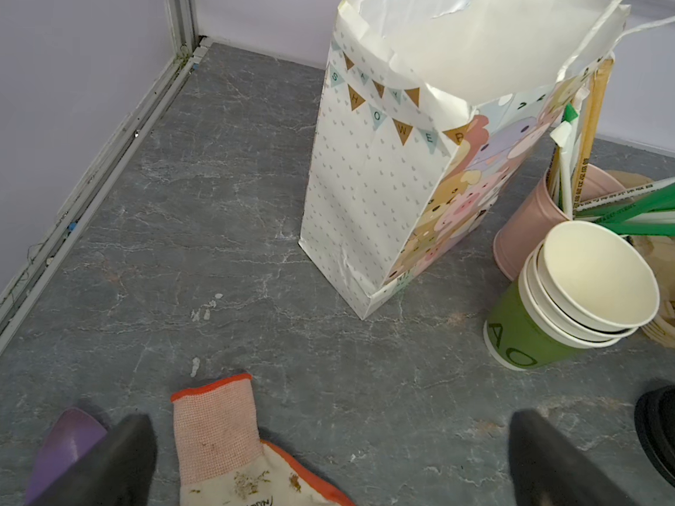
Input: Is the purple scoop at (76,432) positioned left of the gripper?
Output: Yes
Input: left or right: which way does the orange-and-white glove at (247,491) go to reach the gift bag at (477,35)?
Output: right
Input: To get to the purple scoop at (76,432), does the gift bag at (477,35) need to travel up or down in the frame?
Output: down
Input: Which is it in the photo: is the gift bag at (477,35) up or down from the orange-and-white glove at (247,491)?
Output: up
